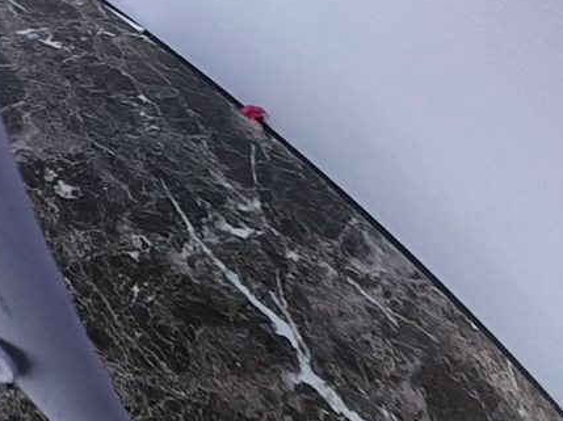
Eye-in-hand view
### From this vantage point, how far off is the spot at (508, 89)?
27.9cm.

### What's the camera's distance to the white wall at (465, 85)?
29.4cm.

### Which one is more distant from the lens: the spot at (336, 1) or the spot at (301, 371)?
The spot at (336, 1).

### How far is the white wall at (465, 85) located from the spot at (508, 89)?
3.1cm.

### Can you tell how far the spot at (267, 49) is from the camera?
36.4cm.

